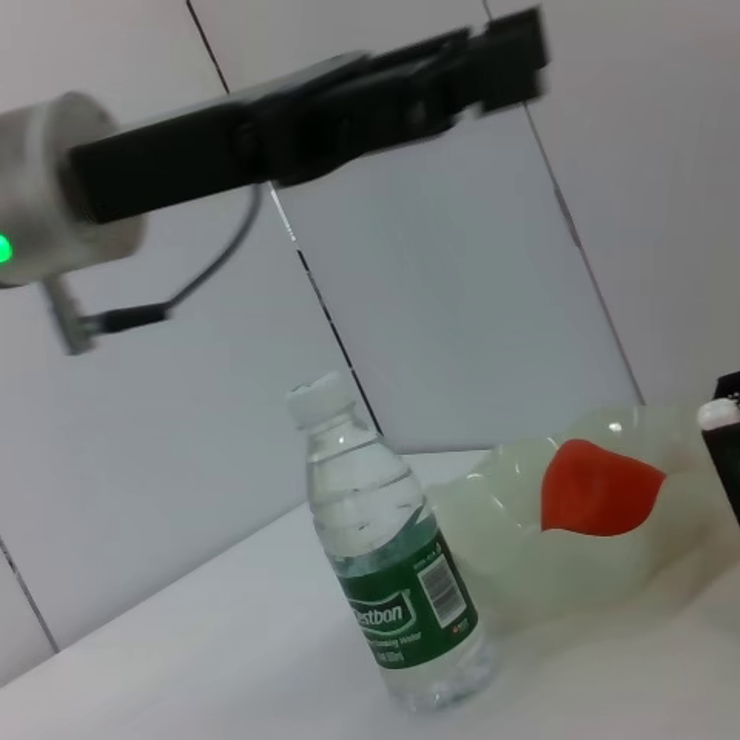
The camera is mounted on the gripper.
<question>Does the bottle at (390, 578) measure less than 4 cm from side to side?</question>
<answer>No</answer>
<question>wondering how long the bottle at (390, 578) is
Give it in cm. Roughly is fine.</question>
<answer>17</answer>
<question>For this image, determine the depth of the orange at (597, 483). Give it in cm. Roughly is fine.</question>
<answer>53</answer>
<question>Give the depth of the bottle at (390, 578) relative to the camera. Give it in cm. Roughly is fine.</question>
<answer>45</answer>
